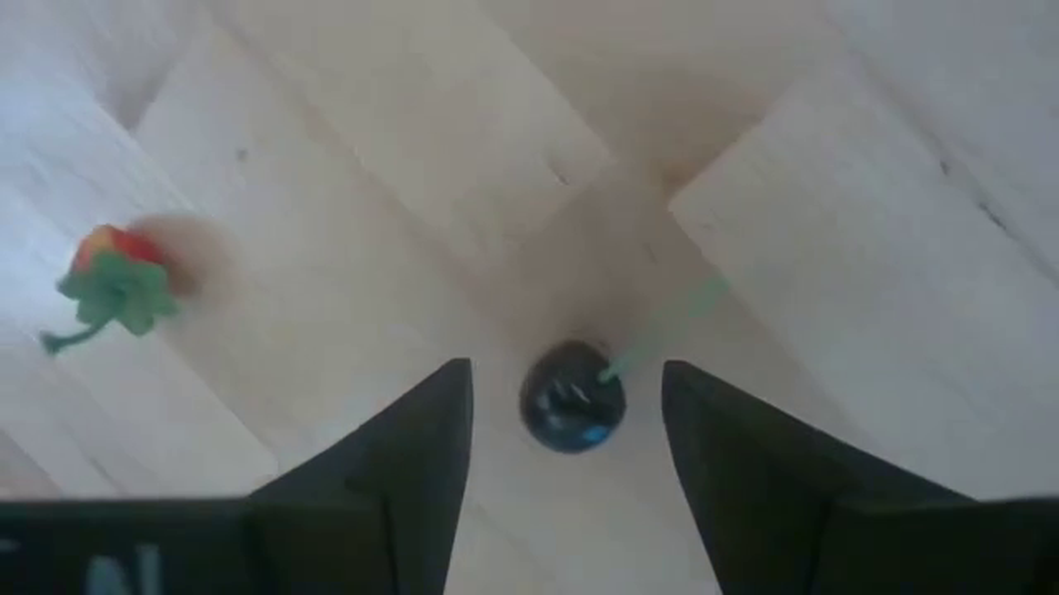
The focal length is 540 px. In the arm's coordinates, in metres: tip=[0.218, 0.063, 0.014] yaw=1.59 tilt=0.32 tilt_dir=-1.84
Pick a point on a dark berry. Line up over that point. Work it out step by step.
Dark berry: at (570, 397)
Spot straight below the gripper: (593, 358)
Gap right in the picture ≈ -0.004 m
Gap up in the picture ≈ -0.008 m
Picture right, in the arm's axes = (cos(yaw), sin(yaw)) = (cos(1.59), sin(1.59)) = (-0.019, 1.000)
Picture up, in the arm's axes = (-sin(yaw), cos(yaw)) = (-1.000, -0.019)
Move = gap right · picture right + gap up · picture up = -0.004 · (-0.019, 1.000) + (-0.008) · (-1.000, -0.019) = (0.008, -0.004) m
New position = tip + move = (0.218, 0.063) + (0.008, -0.004) = (0.226, 0.059) m
Length of the move = √(0.008² + (-0.004)²) = 0.009 m
Lined up to begin with (within 0.02 m)? 0.009 < 0.02, so yes
